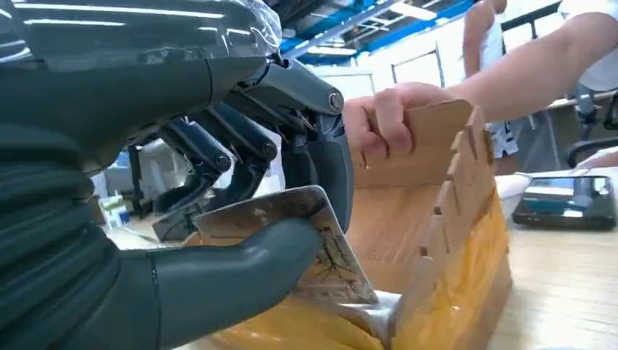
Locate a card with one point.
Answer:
[321, 249]

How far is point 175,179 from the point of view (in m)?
1.226

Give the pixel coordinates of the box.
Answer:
(445, 219)
